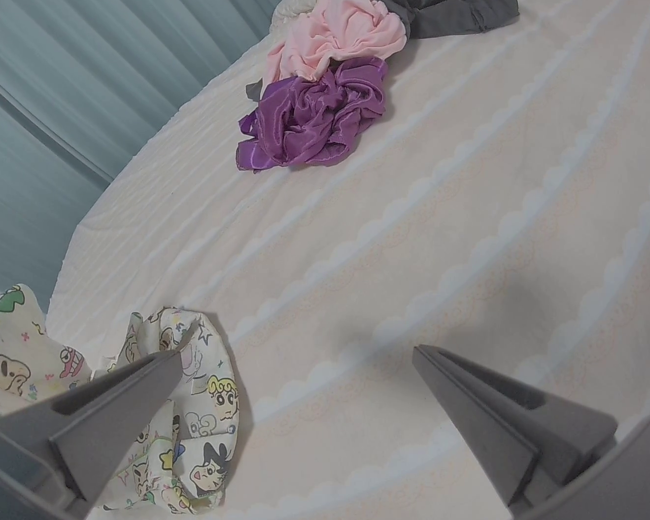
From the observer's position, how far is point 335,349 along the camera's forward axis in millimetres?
187

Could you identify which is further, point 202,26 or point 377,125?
point 202,26

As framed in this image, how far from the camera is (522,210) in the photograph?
0.16m

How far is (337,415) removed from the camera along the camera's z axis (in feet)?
0.54

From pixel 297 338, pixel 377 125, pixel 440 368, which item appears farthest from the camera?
pixel 377 125

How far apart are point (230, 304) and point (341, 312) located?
12.0 cm

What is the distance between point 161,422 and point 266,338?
5.18 inches

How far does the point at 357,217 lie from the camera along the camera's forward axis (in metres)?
0.23

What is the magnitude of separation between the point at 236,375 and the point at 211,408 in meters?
0.04

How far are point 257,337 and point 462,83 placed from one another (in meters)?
0.35

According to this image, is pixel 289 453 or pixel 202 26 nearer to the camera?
pixel 289 453

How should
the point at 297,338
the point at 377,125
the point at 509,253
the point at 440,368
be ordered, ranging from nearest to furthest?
1. the point at 440,368
2. the point at 509,253
3. the point at 297,338
4. the point at 377,125

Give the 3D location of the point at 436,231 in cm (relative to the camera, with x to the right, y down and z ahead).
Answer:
(8.6, -2.0, 19.0)

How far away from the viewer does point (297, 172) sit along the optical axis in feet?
0.97

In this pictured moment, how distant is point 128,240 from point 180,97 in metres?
1.10

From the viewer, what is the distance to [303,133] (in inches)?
9.96

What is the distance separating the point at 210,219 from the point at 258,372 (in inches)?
9.08

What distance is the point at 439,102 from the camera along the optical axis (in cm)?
24.1

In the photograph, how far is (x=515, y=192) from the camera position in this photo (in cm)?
17.0

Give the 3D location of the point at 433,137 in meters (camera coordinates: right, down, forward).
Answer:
(0.110, -0.116, 0.227)

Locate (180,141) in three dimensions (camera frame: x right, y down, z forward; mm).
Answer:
(-427, -346, 631)

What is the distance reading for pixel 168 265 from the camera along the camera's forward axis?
340 mm

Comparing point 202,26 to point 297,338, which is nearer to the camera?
point 297,338
